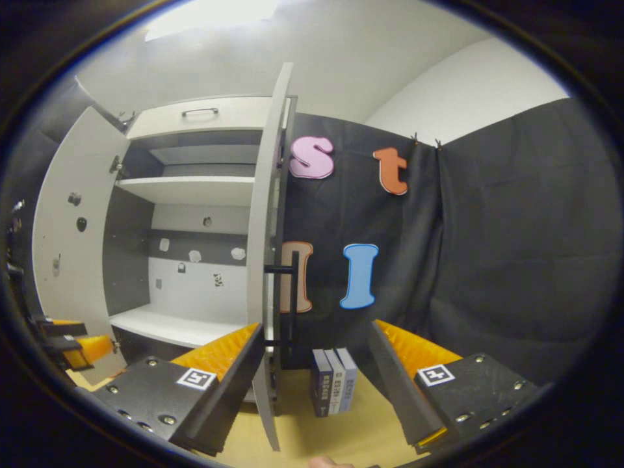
The point at (399,159) lies at roughly 33.5 inches from the camera.
From the viewpoint of this photo, the point at (400,129) is 49.6 inches away.
The photo places the point at (194,184) at a depth of 18.1 inches.
The distance from the point at (325,137) to the point at (153,216) is 32.1 inches.
